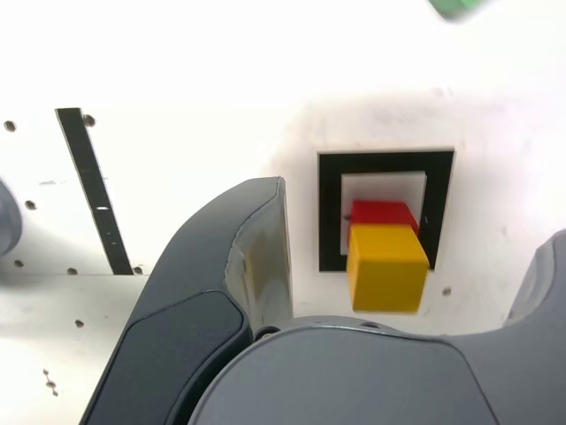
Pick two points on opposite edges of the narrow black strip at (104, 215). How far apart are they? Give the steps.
Actual size ≈ 14.8 cm
Endpoints: (67, 109), (125, 274)
Size in pixels = √((125 − 67)² + (274 − 109)²) = 175 px
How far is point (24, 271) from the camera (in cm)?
32.2
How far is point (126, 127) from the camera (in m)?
0.25
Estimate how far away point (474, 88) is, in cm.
22.6
